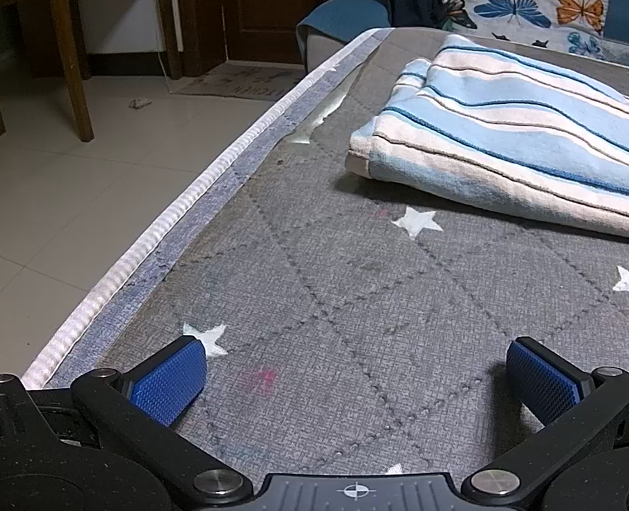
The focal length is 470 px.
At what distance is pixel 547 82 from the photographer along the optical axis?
280 mm

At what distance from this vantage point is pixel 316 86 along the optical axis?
0.362 metres

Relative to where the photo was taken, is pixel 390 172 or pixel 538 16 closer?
pixel 390 172

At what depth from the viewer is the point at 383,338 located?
0.170m

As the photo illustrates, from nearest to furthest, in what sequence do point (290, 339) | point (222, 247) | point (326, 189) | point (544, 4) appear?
point (290, 339)
point (222, 247)
point (326, 189)
point (544, 4)

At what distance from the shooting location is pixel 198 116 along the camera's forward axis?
6.329 ft

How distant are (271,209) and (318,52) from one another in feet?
3.550

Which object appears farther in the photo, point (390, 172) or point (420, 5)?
point (420, 5)

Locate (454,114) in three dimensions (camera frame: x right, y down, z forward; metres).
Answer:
(0.079, -0.080, 0.250)

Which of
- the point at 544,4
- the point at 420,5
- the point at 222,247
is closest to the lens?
the point at 222,247

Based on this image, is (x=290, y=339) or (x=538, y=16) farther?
(x=538, y=16)

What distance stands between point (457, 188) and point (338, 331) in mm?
95

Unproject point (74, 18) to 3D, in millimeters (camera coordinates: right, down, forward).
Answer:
(-1495, -1401, 2327)

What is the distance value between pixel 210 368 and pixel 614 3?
6.085ft

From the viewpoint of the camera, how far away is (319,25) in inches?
45.16

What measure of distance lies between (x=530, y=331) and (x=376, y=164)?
0.107 metres

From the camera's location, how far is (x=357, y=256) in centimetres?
20.5

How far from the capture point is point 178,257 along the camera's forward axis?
211mm

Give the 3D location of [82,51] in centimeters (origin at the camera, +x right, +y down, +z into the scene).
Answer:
(-147.7, -123.4, 248.0)

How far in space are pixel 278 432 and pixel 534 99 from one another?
246 mm

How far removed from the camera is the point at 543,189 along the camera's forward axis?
20.8cm

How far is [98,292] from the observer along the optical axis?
192 mm

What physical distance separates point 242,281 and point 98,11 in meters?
2.804
